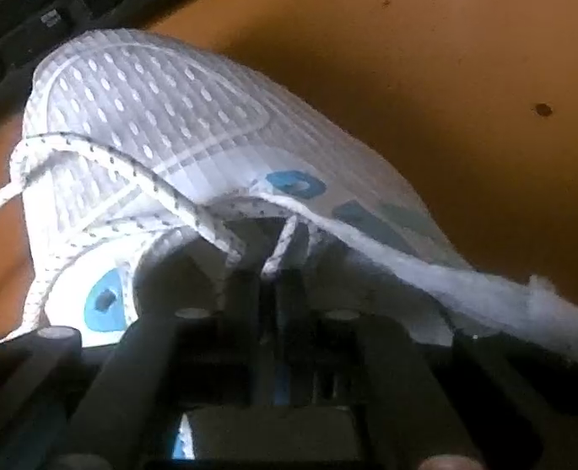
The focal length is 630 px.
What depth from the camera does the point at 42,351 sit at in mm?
87

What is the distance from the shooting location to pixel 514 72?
21.6 cm

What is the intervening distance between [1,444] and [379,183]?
10.7cm

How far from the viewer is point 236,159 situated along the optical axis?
0.14 meters

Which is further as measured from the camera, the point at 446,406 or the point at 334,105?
the point at 334,105

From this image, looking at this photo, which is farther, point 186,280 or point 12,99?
point 12,99

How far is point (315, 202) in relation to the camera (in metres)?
0.13

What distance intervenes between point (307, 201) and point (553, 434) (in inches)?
3.05

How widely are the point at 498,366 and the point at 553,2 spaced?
194 mm

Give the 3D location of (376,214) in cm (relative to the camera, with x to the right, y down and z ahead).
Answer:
(1.9, -0.4, 13.5)

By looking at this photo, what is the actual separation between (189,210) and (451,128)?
117 millimetres

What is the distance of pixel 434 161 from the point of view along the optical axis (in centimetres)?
20.8

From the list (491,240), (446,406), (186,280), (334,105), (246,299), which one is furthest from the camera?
(334,105)

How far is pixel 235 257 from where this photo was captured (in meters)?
0.13

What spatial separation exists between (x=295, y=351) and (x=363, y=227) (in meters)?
0.03

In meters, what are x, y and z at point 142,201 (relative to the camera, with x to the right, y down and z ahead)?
(-0.032, -0.007, 0.136)

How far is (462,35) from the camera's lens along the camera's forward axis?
224 millimetres

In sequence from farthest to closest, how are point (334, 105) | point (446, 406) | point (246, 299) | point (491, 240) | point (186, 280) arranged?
point (334, 105) > point (491, 240) > point (186, 280) > point (246, 299) > point (446, 406)

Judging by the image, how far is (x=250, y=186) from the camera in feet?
0.45

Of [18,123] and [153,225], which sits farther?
[18,123]

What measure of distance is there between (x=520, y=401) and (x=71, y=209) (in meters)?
0.11

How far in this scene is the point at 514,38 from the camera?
0.725 feet

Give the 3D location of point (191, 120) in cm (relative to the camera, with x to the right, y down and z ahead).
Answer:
(-2.4, -2.8, 15.3)
